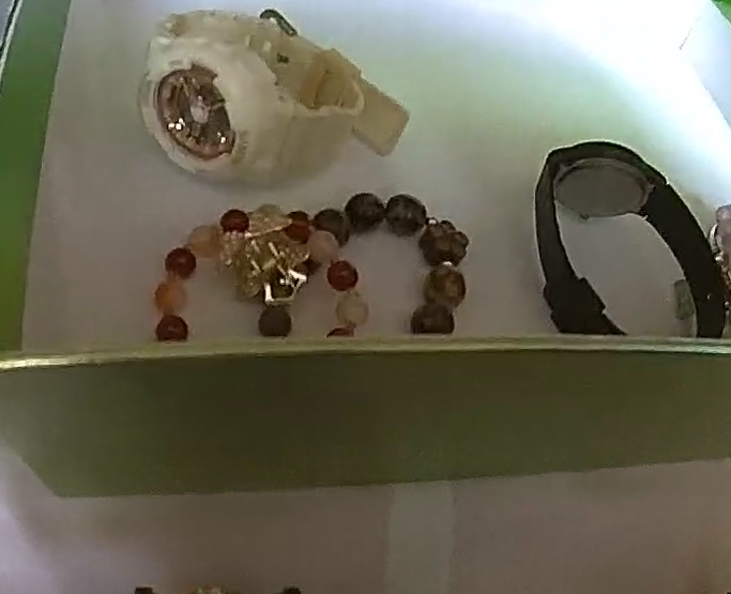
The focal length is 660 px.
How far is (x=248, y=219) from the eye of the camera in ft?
0.569

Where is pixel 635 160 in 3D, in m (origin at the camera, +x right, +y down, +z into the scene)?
(0.083, -0.044, 0.188)

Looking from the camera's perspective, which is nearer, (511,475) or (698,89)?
(511,475)

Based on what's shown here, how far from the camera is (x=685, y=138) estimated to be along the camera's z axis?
255 millimetres

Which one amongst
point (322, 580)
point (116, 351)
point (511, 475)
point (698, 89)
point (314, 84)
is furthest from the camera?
point (698, 89)

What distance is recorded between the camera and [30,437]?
100mm

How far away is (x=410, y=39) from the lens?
24.4 cm

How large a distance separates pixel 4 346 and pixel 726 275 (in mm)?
203

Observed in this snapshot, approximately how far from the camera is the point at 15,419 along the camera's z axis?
92 millimetres

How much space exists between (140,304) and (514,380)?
100 millimetres

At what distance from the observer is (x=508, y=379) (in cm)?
10.3

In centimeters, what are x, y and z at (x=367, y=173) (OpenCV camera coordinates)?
(0.2, -3.8, 20.1)

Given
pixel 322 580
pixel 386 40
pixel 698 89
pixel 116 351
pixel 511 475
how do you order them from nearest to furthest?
pixel 116 351 < pixel 322 580 < pixel 511 475 < pixel 386 40 < pixel 698 89

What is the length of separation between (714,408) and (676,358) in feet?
0.131

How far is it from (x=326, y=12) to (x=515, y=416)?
0.615 feet

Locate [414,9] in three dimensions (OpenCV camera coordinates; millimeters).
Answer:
(26, -120, 257)

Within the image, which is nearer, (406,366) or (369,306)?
(406,366)

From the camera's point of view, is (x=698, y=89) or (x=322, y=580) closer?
(x=322, y=580)

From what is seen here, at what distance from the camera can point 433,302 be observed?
0.176 metres

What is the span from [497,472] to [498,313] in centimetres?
4.7

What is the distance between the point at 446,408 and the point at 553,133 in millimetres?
155

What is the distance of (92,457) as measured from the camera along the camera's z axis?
0.365 feet

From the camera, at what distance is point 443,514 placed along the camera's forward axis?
0.495ft
